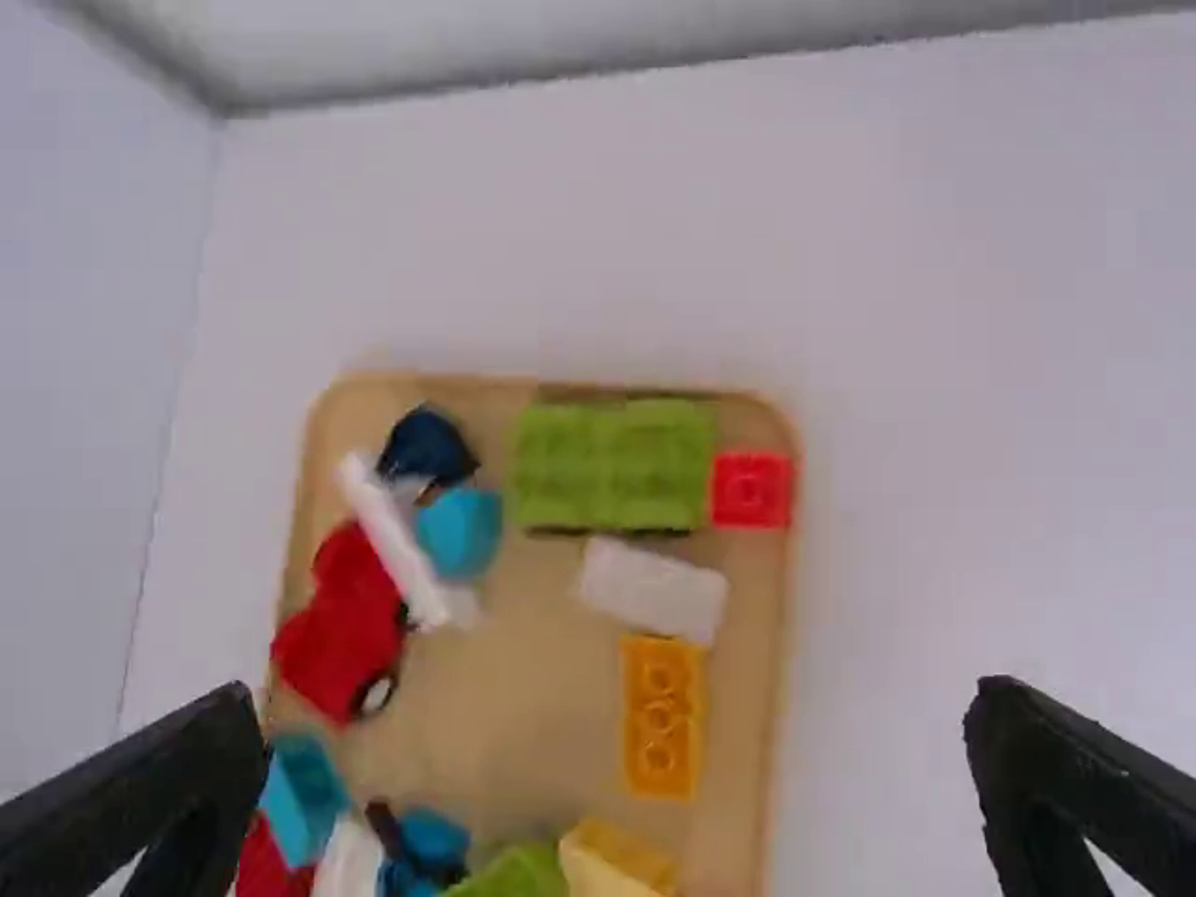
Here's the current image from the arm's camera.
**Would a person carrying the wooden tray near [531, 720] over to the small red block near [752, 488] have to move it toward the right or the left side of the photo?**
right

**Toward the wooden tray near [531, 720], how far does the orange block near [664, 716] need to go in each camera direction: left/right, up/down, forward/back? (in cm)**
left by 6 centimetres / down by 2 centimetres / forward by 4 centimetres

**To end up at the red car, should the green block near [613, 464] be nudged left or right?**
left

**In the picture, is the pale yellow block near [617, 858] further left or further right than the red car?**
right

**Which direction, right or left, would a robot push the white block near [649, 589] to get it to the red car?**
left

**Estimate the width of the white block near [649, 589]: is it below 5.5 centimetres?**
yes

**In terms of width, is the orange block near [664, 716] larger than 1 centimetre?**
yes

